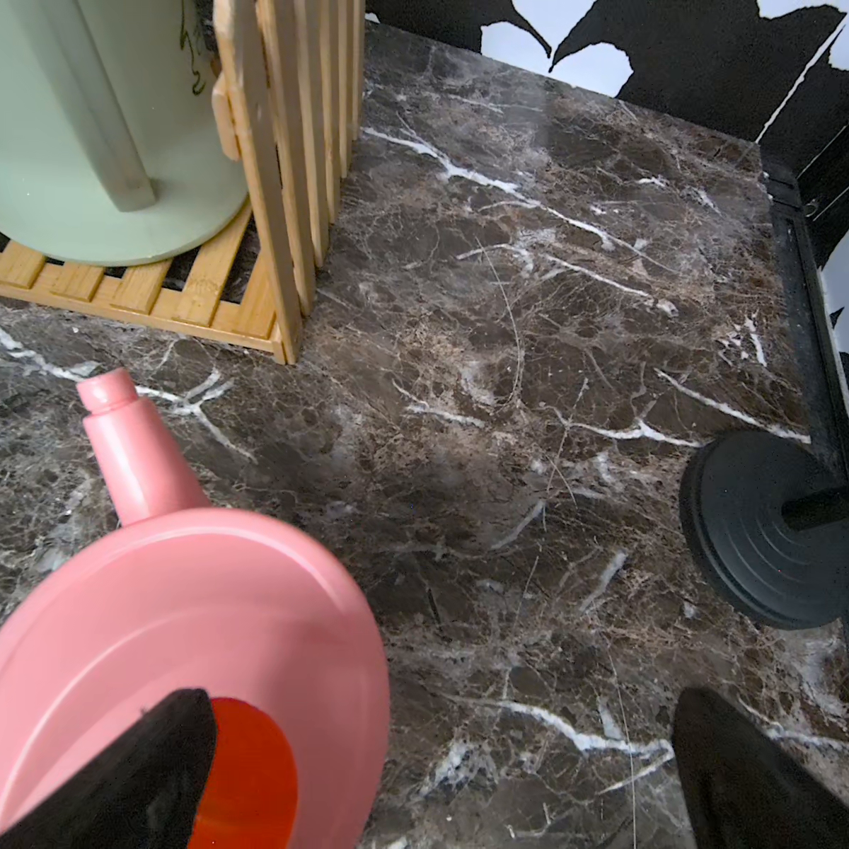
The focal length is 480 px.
Prompt: To point the jaws dead-on at the sage-green container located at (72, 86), how much should they move horizontally and vertically in the tool frame? Give it in m.
Response: left 0.142 metres and up 0.118 metres

Prompt: hmm, the round black stand located at (789, 576)... left of my hand or right?
Response: right

Prompt: By how much should the gripper move forward to bring its tips level with the sage-green container? Give it in m.
Response: 0.156 metres

Prompt: Find the depth of the round black stand located at (789, 576). Give it in m.
Response: 0.268 metres

